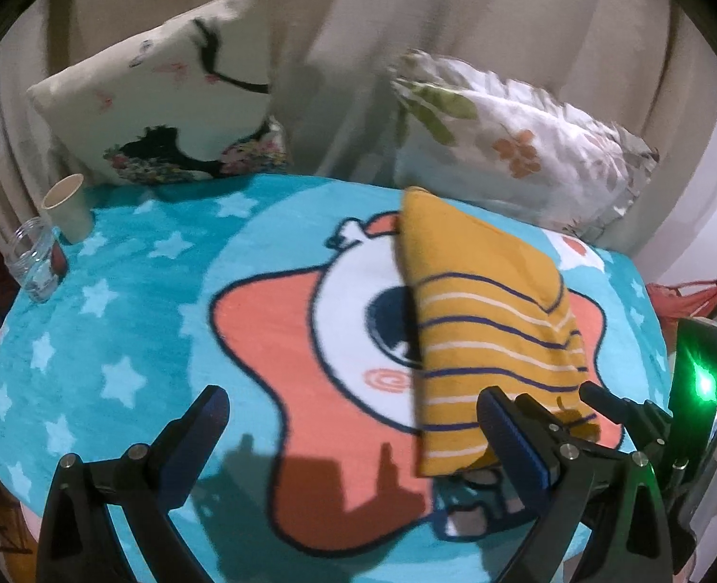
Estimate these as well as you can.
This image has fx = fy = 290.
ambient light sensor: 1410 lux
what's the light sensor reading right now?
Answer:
the ambient light sensor reads 1410 lux.
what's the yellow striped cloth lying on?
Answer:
the turquoise cartoon blanket
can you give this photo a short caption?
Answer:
robot grippers over a colorful bed
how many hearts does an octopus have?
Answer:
three hearts
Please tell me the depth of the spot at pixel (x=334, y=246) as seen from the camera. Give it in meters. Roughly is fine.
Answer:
Roughly 0.33 meters.
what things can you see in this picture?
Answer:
there are two printed pillows, a folded yellow striped cloth, a paper cup, a clear container, a turquoise cartoon blanket, curtains and black gripper arms.
